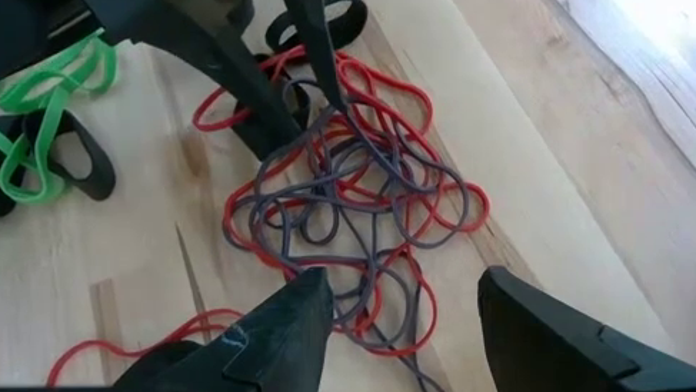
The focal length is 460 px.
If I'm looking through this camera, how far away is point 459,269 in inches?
I'd say 7.7 inches.
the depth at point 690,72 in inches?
Close to 8.8 inches.
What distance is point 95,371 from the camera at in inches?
7.6 inches, roughly.
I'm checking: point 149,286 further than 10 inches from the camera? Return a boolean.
False
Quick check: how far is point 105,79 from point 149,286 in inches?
I get 4.7 inches.
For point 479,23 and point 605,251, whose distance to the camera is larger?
That's point 479,23.
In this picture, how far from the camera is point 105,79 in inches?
The camera is 10.0 inches from point 105,79.
